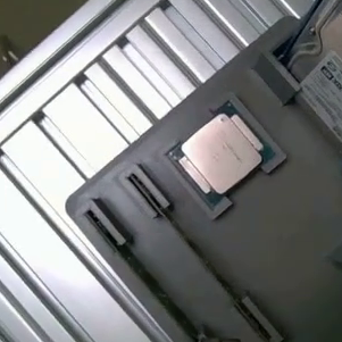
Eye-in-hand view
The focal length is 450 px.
the processor chip at (220,152) width across ... 2 inches.
Distance (the desk at (50,212), the processor chip at (220,152)) ... 5 inches.
the desk at (50,212) depth from viewpoint ... 12 inches.
viewer distance to the ram at (203,261) ... 12 inches.
